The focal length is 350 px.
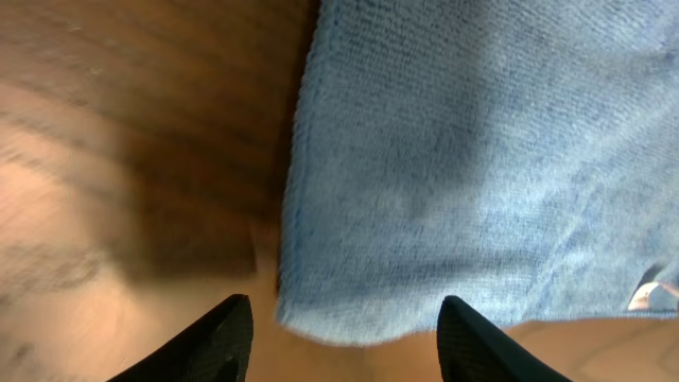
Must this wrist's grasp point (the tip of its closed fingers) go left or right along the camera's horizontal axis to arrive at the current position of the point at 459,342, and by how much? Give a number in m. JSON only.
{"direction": "right", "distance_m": 0.028}

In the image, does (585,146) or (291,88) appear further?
(585,146)

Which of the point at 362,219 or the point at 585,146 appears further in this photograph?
the point at 585,146

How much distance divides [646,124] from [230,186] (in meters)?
0.192

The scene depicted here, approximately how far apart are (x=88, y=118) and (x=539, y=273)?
7.29 inches

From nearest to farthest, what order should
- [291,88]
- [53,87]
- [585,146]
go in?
[53,87]
[291,88]
[585,146]

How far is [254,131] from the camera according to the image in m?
0.093

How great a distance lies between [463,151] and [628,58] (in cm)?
8.9

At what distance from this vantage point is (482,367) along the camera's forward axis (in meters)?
0.068

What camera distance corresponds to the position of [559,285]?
180mm

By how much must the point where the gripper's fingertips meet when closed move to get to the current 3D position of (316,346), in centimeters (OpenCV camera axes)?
(-0.9, 2.5, 3.5)

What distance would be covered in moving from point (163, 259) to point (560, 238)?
17.1cm

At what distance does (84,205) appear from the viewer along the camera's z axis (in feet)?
0.271

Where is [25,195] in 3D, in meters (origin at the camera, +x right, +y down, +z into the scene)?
(-0.072, 0.001, 0.077)

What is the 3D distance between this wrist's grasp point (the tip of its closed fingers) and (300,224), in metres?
0.027

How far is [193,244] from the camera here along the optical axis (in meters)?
0.097

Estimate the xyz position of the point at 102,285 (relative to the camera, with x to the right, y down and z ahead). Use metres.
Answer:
(-0.064, 0.025, 0.091)

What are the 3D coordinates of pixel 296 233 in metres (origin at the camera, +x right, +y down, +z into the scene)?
(-0.013, 0.012, 0.101)

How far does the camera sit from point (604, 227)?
17.9cm

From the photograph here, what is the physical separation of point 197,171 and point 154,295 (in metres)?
0.039

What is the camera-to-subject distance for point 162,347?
0.064 m

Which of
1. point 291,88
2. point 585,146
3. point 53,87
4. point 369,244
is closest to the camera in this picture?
point 53,87

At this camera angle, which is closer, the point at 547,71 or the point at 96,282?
the point at 96,282

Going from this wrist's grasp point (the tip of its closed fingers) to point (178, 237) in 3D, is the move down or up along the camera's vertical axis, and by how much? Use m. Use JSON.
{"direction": "up", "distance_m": 0.021}

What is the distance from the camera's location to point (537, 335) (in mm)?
197

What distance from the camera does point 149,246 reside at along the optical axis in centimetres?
9.2

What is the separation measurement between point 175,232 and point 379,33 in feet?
0.257
